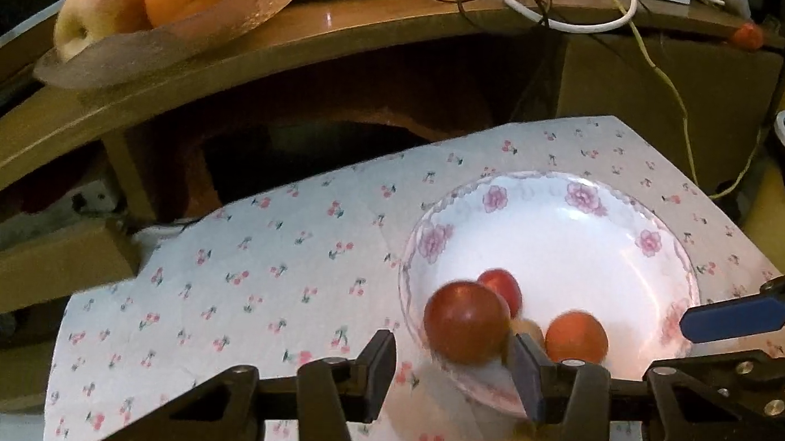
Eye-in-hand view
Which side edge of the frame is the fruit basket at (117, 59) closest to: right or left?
Left.
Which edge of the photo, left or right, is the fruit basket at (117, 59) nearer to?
Left.
